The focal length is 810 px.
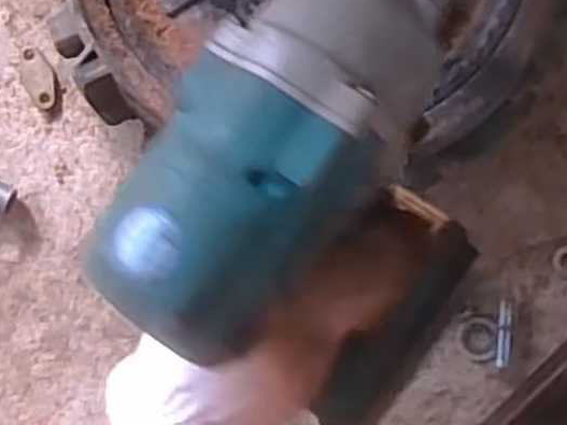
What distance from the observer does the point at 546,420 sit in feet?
0.84

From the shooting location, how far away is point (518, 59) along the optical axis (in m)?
0.50

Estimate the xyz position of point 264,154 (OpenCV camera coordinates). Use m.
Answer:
(-0.006, -0.017, 0.225)

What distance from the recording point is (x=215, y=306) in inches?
8.96

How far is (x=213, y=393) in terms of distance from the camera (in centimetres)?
29.3

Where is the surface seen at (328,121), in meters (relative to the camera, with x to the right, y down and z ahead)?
(0.011, -0.025, 0.222)

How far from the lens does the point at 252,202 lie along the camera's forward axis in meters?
0.23

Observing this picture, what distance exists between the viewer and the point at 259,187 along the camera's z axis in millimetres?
226

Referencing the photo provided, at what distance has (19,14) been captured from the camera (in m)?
0.55

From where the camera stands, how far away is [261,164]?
0.23 meters

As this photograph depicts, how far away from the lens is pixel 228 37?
239 mm
